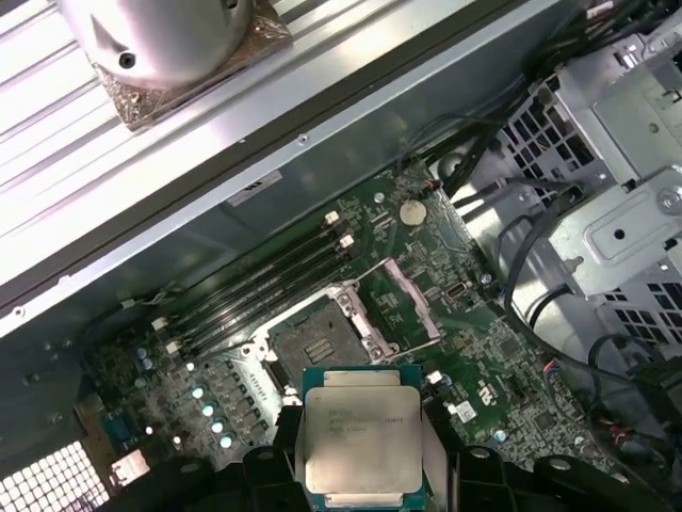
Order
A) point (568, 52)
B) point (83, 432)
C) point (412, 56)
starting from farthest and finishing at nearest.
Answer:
point (83, 432) → point (568, 52) → point (412, 56)

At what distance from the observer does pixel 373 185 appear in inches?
12.81

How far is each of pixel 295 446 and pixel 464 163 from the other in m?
0.268

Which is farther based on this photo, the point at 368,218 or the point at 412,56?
the point at 368,218

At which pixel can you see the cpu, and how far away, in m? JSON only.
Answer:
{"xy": [360, 437], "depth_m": 0.154}

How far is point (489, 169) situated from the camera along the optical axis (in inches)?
13.47

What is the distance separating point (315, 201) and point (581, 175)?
0.177 metres

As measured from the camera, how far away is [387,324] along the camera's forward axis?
317mm

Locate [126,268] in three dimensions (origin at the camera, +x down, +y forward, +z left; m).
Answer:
(0.004, 0.219, 0.110)

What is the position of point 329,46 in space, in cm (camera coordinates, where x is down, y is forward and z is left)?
(-18.3, 35.9, 0.7)

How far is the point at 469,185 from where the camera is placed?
1.117 ft

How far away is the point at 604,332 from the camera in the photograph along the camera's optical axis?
0.326 metres

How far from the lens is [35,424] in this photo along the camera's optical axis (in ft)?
0.778

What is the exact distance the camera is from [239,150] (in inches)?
6.90

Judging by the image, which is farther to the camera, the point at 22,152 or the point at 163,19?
the point at 22,152

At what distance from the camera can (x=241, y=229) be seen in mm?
267

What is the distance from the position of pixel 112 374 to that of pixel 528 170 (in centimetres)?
35.2

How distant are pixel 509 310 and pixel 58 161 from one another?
0.384 metres

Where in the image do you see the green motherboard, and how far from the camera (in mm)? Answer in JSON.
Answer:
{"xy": [470, 368], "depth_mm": 312}
